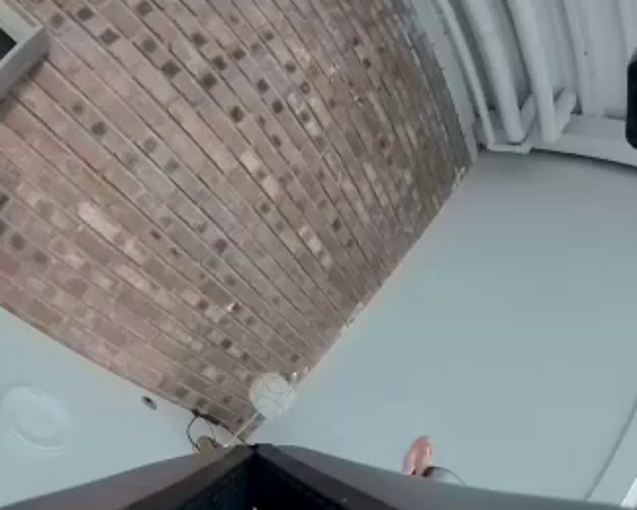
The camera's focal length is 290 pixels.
**Checking: how far is pixel x=443, y=152 from my camera right now?
1. 73.1 centimeters
2. 291.4 centimeters
3. 581.8 centimeters
4. 145.9 centimeters**
4.

**I want to know how far pixel x=304, y=271 is from pixel x=126, y=405.
1. 22.0 centimeters
2. 32.9 centimeters
3. 49.1 centimeters
4. 73.4 centimeters**
4.

**Pixel x=304, y=255 — depth?
1. 73.4 centimeters
2. 105.8 centimeters**
2.

